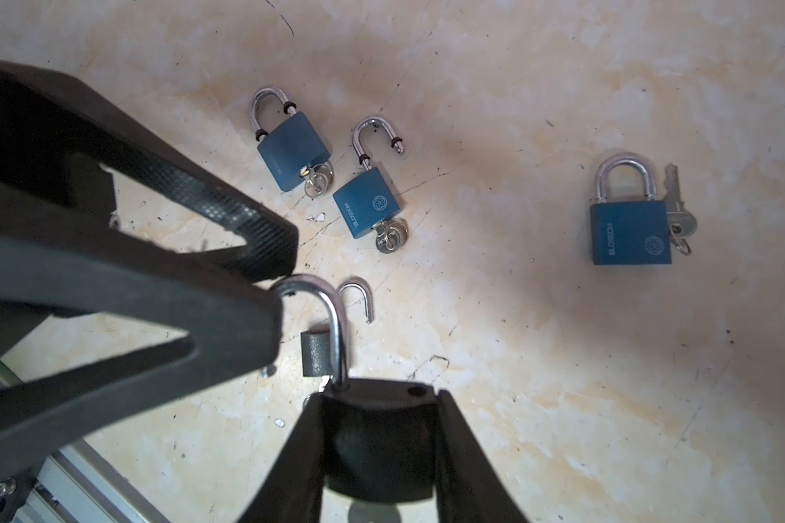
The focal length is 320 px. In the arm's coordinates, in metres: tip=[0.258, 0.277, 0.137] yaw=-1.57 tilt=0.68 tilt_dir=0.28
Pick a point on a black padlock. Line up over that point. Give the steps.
Black padlock: at (378, 446)
Going straight down, the gripper lands at: (370, 414)
Gap right in the image ~ 0.005 m
Gap up in the image ~ -0.004 m
Image right, in the arm's axes = (cos(yaw), sin(yaw)) = (cos(-1.57), sin(-1.57)) = (0.001, -1.000)
Image up, in the arm's axes = (-sin(yaw), cos(yaw)) = (1.000, 0.001)
Move = gap right * image right + gap up * image up = 0.005 * (0.001, -1.000) + (-0.004) * (1.000, 0.001) = (-0.004, -0.005) m
New position = tip + move = (0.258, 0.277) + (-0.004, -0.005) = (0.254, 0.272) m
Distance to move = sqrt((-0.004)**2 + (-0.005)**2) = 0.006 m
Lined up already (within 0.02 m)? 0.006 < 0.02, so yes
